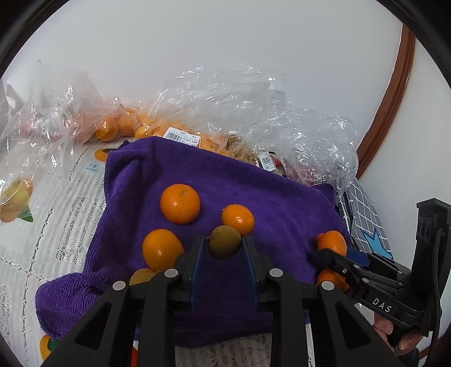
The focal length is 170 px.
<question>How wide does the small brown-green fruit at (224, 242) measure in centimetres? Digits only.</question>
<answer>2.2</answer>
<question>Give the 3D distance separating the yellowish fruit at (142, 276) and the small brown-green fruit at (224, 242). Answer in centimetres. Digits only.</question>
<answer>6.1</answer>
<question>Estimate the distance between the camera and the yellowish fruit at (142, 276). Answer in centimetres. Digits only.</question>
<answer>9.6</answer>
